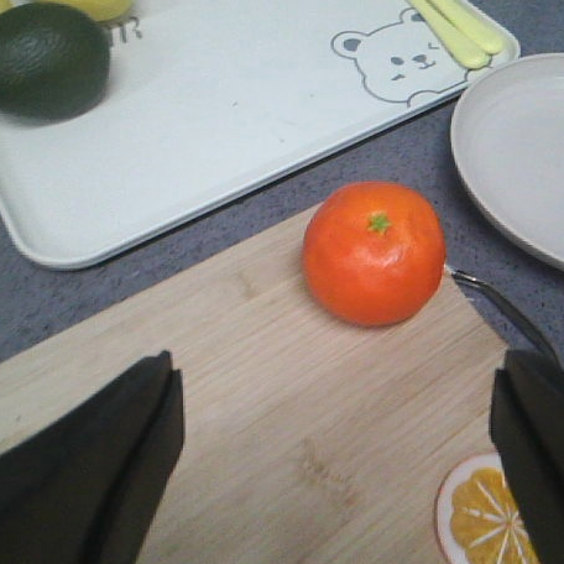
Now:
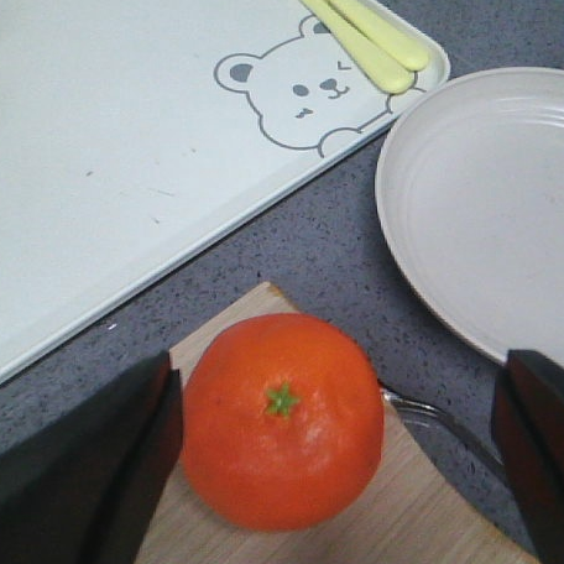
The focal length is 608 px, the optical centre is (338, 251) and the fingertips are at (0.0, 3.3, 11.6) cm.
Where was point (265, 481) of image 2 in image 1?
[364, 270]
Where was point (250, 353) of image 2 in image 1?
[359, 196]
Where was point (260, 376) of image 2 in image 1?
[365, 208]
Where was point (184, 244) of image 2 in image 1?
[301, 155]
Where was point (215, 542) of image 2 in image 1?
[320, 332]
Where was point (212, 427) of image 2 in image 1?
[331, 235]
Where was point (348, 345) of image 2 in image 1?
[425, 203]
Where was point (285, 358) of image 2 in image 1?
[383, 199]
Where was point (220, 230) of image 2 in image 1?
[328, 148]
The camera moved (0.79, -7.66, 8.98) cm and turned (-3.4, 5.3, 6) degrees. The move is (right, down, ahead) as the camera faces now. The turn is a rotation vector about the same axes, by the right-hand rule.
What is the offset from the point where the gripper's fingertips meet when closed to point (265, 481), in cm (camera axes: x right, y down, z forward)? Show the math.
Same point in image 1: (364, 270)
Lens distortion: small
With the camera's turn undone = (364, 270) rotated by (3.4, -5.3, -6) degrees = (308, 234)
Disparity in y = 234 - 481 = -247 px
Pixels from centre = 234 - 251 = -17 px
Depth = (focal length * move down - pixels from centre * move ahead) / disparity = (608 * (-7.66) - (-17) * 8.98) / (-247) = (-4657.28 - (-152.66)) / (-247) = -4504.62 / (-247) = 18.2 cm
Right of the camera = (x - centre x) * depth / focal length = (265 - 338) * 18.2 / 608 = -2.2 cm
Down from the camera = (y - centre y) * depth / focal length = (481 - 251) * 18.2 / 608 = 6.9 cm
Offset = (right, down, depth) - fingertips = (-2.2, 6.9, 18.2) - (0.0, 3.3, 11.6) = (-2.2, 3.6, 6.6) cm
Would the fingertips close on that exact spot? no
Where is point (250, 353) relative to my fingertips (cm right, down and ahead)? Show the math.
Same point in image 1: (359, 196)
Lens distortion: small
With the camera's turn undone = (359, 196) rotated by (3.4, -5.3, -6) degrees = (295, 160)
Disparity in y = 160 - 353 = -193 px
Pixels from centre = 160 - 251 = -91 px
Depth = (focal length * move down - pixels from centre * move ahead) / disparity = (608 * (-7.66) - (-91) * 8.98) / (-193) = (-4657.28 - (-817.18)) / (-193) = -3840.1 / (-193) = 19.9 cm
Right of the camera = (x - centre x) * depth / focal length = (250 - 338) * 19.9 / 608 = -2.9 cm
Down from the camera = (y - centre y) * depth / focal length = (353 - 251) * 19.9 / 608 = 3.3 cm
Offset = (right, down, depth) - fingertips = (-2.9, 3.3, 19.9) - (0.0, 3.3, 11.6) = (-2.9, 0.0, 8.3) cm
Would the fingertips close on that exact spot? no
